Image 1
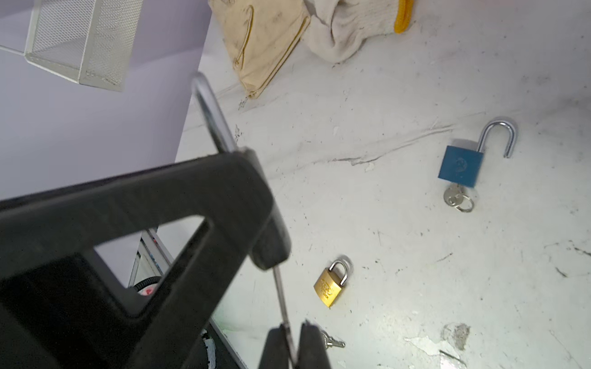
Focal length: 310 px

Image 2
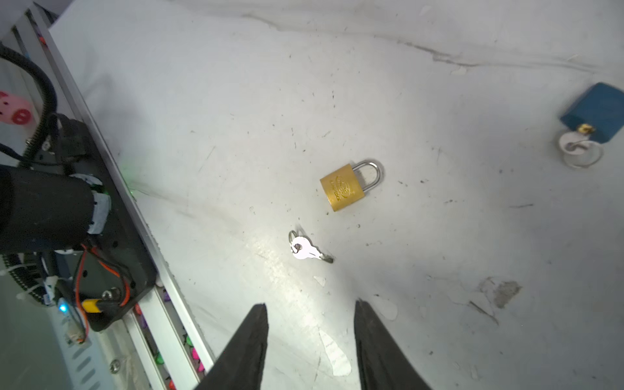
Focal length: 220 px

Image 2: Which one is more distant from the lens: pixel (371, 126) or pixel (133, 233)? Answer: pixel (133, 233)
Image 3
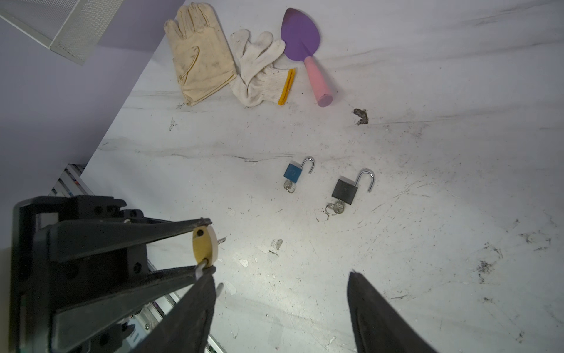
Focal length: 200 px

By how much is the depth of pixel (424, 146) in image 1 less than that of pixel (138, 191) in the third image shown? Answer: 18.5 cm
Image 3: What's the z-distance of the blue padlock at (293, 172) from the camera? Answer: roughly 33.8 cm
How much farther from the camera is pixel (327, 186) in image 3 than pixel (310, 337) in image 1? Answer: 24.2 cm
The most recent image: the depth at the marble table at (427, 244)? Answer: roughly 27.7 cm
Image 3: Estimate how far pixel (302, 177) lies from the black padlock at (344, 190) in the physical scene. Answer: roughly 7.3 cm
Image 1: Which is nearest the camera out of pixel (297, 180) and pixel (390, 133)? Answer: pixel (390, 133)
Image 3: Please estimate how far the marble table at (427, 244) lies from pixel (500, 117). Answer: roughly 19.7 cm
